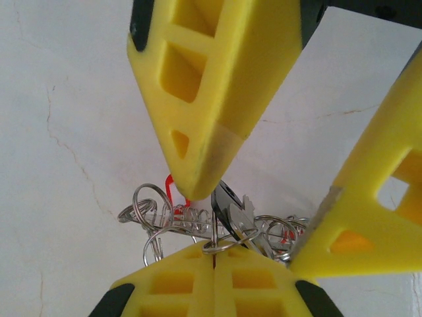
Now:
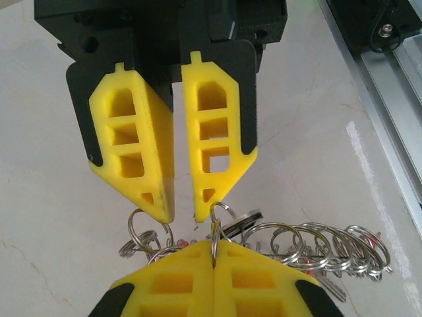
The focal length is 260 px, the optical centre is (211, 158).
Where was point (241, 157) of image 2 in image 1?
moved
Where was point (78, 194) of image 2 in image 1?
[137, 111]
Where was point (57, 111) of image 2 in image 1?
[126, 11]
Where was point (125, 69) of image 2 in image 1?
moved
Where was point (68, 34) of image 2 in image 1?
moved
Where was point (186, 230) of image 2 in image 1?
[248, 181]
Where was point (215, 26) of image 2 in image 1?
moved
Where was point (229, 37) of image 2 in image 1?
moved
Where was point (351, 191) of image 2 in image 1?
out of view
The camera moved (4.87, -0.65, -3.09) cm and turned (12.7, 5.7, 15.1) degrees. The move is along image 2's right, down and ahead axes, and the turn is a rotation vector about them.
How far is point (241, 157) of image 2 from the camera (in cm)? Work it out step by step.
Match in image 1: it moved, so can't triangulate
Depth ≈ 9.7 cm
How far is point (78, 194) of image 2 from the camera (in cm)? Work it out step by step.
Match in image 1: (137, 111)
Lens distortion: small
Corrected for the turn = (137, 111) rotated by (-12.7, -5.7, -15.1) degrees = (107, 193)
Parallax in x = 107 − 78 = 29 px
Pixels from centre = 107 − 211 = -104 px
Depth = (focal length × move right − pixels from centre × move ahead) / parallax = (260 × 4.87 − (-104) × (-3.09)) / 29 = (1266.2 − 321.36) / 29 = 944.84 / 29 = 32.6 cm
